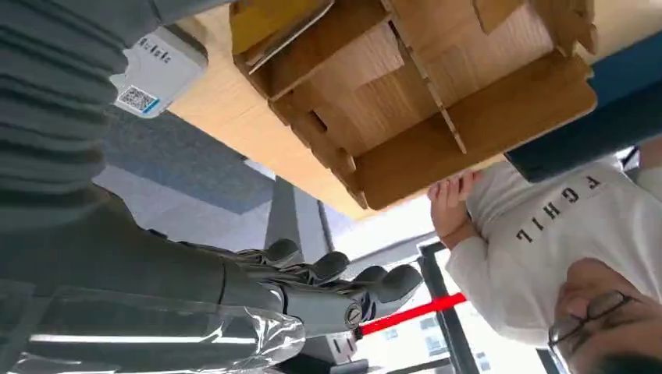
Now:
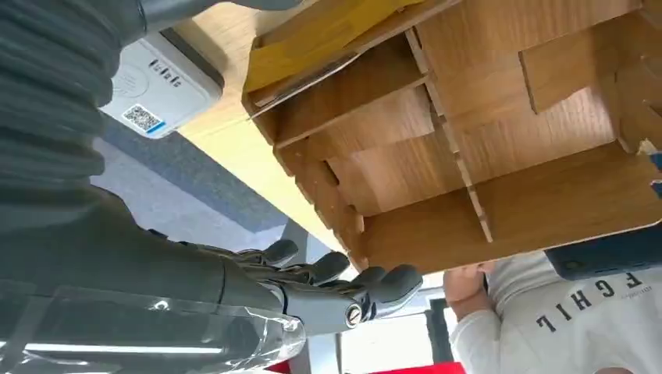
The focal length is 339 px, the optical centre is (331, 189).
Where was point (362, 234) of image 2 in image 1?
[355, 172]
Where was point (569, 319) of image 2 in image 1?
[542, 229]
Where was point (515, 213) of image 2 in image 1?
[482, 125]
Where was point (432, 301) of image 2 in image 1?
[423, 248]
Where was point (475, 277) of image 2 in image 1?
[458, 206]
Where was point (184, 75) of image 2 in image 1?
[173, 50]
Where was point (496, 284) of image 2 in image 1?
[479, 211]
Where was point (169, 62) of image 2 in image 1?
[158, 39]
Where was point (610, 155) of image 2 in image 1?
[552, 61]
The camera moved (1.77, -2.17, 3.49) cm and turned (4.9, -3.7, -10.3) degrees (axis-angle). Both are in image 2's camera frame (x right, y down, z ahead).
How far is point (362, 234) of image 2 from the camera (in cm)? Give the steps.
Same point in image 1: (355, 172)
Lens distortion: small
Corrected for the turn = (355, 172) rotated by (-4.9, 3.7, 10.3) degrees = (377, 207)
Shift in y = 207 − 234 = -27 px
Pixels from centre = 207 − 189 = 18 px
Depth = (focal length × move down − pixels from centre × move ahead) ÷ shift = (339 × (-2.17) − 18 × 3.49) ÷ (-27) = (-735.63 − 62.82) ÷ (-27) = -798.45 ÷ (-27) = 29.6 cm
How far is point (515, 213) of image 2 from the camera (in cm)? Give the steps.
Same point in image 1: (482, 125)
Lens distortion: small
Corrected for the turn = (482, 125) rotated by (-4.9, 3.7, 10.3) degrees = (514, 183)
Shift in y = 183 − 213 = -30 px
Pixels from centre = 183 − 189 = -6 px
Depth = (focal length × move down − pixels from centre × move ahead) ÷ shift = (339 × (-2.17) − (-6) × 3.49) ÷ (-30) = (-735.63 − (-20.94)) ÷ (-30) = -714.69 ÷ (-30) = 23.8 cm
